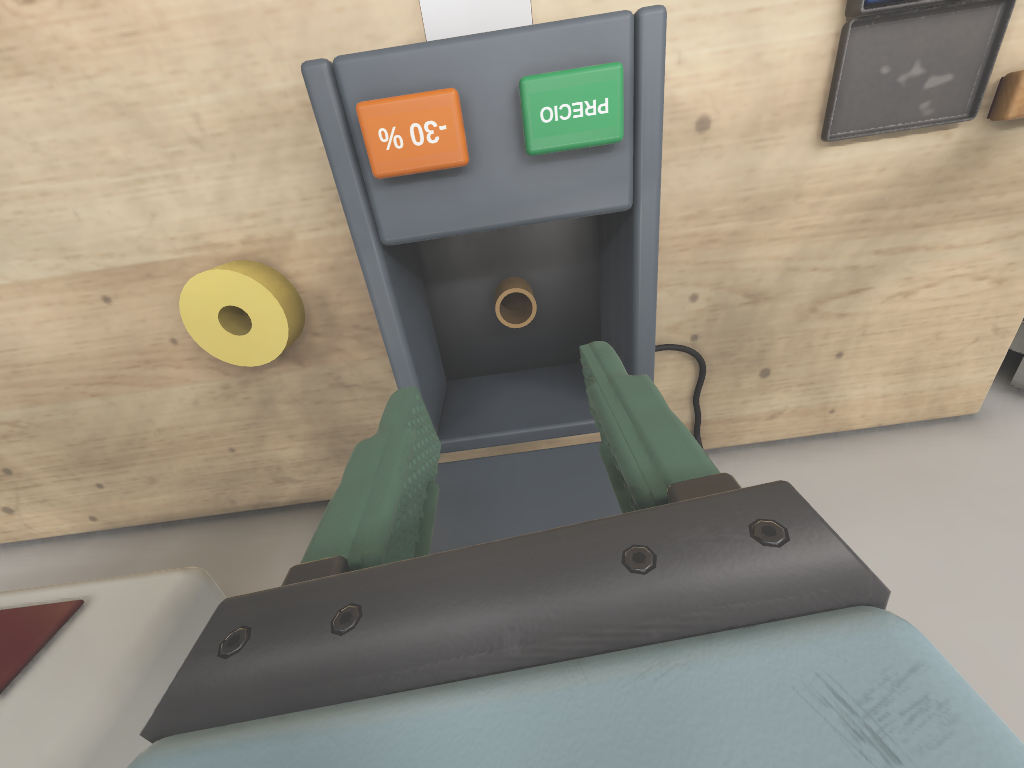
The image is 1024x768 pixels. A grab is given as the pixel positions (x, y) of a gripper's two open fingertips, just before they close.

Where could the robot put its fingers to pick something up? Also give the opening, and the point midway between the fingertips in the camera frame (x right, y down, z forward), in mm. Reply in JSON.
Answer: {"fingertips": [[209, 261], [289, 352]], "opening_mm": 90, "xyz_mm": [-218, -63, 347]}

